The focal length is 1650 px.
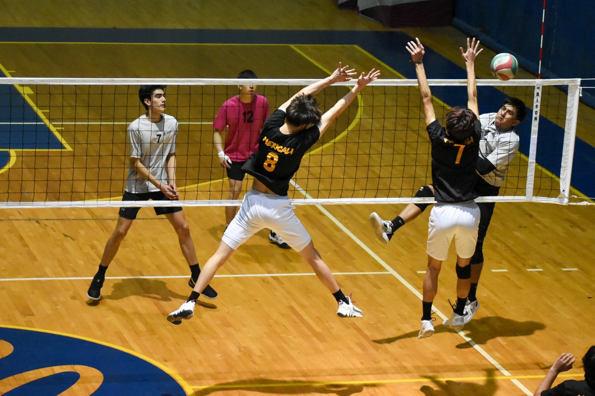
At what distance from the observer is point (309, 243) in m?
14.8

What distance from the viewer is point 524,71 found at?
35.5m

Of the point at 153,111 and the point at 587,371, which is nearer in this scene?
the point at 587,371

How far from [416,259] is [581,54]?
43.0 ft

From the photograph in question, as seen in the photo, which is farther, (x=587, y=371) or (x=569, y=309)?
(x=569, y=309)

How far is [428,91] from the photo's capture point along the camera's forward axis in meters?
14.7

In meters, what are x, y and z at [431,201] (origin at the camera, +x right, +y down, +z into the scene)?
(1.32, 0.03, 16.20)

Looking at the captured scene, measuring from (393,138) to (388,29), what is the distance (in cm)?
1334

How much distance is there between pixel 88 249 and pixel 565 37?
1589 centimetres

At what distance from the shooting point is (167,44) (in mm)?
38094

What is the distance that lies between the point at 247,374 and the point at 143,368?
981 millimetres

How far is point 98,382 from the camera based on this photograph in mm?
14906

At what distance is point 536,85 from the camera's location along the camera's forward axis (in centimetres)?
1616

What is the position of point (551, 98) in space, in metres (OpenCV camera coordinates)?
(5.06, -1.98, 32.84)

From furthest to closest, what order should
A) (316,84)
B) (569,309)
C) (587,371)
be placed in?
(569,309)
(316,84)
(587,371)

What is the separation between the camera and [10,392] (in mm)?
14359

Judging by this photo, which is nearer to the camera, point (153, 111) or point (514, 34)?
point (153, 111)

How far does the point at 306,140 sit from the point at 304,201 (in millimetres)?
2121

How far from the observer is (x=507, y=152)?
15.9m

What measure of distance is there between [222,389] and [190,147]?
12.4 metres

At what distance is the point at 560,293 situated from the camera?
1920 centimetres

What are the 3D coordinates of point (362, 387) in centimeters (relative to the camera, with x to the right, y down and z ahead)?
(60, 176, 1527)

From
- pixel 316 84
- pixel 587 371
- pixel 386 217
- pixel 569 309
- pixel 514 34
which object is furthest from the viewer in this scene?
pixel 514 34
